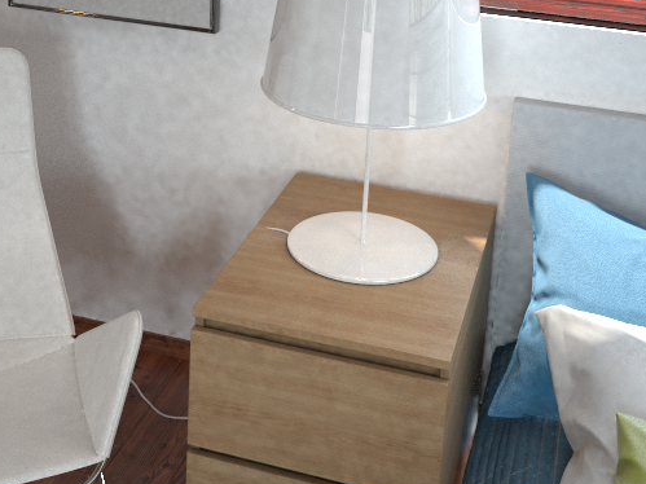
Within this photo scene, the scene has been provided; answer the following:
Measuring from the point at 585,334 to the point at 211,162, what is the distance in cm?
93

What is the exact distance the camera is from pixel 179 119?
2.53 m

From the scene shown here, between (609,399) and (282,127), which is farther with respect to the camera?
(282,127)

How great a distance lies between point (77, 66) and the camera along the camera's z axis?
2546mm

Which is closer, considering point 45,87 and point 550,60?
point 550,60

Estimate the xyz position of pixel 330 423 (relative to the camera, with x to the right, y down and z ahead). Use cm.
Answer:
(1, 28, 196)

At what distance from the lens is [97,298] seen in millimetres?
2782

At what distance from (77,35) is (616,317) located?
129cm

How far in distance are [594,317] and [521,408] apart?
0.22 metres

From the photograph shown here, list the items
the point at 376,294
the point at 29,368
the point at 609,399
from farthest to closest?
the point at 29,368 → the point at 376,294 → the point at 609,399

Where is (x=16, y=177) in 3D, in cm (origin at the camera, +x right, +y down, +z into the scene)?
(-61, -12, 228)

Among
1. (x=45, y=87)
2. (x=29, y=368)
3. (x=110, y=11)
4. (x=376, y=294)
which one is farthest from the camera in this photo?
(x=45, y=87)

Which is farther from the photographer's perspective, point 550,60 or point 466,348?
point 550,60

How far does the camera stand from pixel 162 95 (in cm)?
252

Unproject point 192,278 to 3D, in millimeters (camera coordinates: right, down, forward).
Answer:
(-300, 81, 2689)

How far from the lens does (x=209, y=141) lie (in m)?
2.53

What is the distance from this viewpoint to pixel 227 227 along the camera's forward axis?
261cm

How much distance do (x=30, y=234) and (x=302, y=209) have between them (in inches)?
21.1

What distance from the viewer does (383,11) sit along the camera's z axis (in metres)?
1.80

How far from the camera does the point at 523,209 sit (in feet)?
7.74

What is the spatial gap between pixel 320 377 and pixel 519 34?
31.4 inches

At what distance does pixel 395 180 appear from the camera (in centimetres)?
245

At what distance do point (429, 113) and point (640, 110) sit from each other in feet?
1.91
